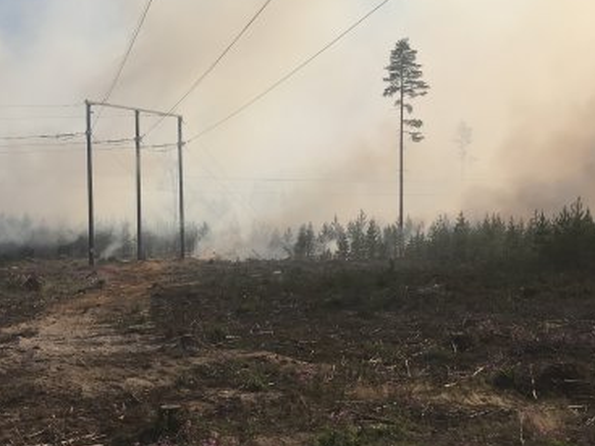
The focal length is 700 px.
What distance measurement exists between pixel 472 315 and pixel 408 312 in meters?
2.85

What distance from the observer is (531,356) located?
18256mm

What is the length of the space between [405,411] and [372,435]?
1.58 m

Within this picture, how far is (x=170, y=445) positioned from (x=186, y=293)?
23.4 meters

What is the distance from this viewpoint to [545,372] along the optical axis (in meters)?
15.9

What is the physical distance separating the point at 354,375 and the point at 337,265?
32208mm

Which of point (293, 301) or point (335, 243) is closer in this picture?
point (293, 301)

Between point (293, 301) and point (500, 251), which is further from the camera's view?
point (500, 251)

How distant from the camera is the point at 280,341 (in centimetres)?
2174

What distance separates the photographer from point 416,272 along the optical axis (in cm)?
3759

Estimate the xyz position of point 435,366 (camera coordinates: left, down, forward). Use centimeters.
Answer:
(-357, 370, 1772)

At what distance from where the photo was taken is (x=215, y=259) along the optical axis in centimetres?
6139

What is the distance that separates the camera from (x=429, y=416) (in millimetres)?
13545

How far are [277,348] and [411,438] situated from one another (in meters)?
8.90

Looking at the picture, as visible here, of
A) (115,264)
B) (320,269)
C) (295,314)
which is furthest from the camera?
(115,264)

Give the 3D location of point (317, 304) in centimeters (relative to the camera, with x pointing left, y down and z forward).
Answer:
(-89, 353, 2994)

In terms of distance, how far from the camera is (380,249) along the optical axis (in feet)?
219

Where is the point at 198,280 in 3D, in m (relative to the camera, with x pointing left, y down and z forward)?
(5.82, 3.45, 42.06)

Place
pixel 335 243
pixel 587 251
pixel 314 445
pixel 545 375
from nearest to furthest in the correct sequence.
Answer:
pixel 314 445 → pixel 545 375 → pixel 587 251 → pixel 335 243

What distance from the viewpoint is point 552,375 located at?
15.7 meters

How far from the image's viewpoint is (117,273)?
49905 mm

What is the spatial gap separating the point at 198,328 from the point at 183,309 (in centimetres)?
564

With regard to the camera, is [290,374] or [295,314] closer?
[290,374]
